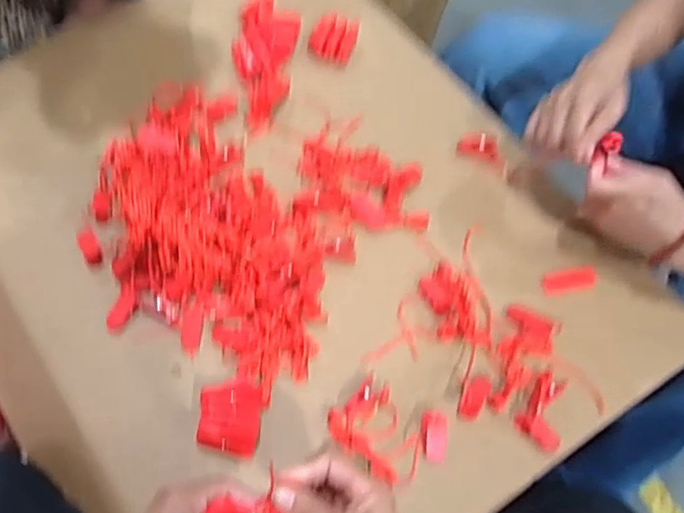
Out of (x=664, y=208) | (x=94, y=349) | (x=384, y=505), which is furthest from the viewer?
(x=664, y=208)

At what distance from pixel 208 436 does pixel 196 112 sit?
0.41m

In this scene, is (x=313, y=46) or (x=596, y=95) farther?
(x=313, y=46)

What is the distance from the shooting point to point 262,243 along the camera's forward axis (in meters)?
0.63

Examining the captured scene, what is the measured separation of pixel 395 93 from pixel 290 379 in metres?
0.42

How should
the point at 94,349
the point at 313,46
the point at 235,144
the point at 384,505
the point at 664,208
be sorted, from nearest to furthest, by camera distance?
the point at 384,505 → the point at 94,349 → the point at 664,208 → the point at 235,144 → the point at 313,46

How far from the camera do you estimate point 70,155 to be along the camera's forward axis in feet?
2.26

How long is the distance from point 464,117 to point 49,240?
1.804 ft

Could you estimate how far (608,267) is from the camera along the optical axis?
71.4cm

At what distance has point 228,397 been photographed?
0.54 metres

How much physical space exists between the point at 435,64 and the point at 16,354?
0.67m

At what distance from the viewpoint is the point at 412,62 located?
0.83 meters

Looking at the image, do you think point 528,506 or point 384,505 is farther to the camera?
point 528,506

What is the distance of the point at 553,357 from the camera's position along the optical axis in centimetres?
64.9

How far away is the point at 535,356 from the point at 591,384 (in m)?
0.06

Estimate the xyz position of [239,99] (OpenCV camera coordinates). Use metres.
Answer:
(-0.140, -0.203, 0.751)

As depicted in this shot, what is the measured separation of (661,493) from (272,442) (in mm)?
818

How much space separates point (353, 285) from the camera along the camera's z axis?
25.53 inches

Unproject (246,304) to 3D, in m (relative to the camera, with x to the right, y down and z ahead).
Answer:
(-0.107, 0.055, 0.604)

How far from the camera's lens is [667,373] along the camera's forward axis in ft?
2.21

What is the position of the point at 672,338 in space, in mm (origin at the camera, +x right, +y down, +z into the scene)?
(354, 98, 685)

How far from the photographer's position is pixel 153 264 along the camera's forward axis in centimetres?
59.2
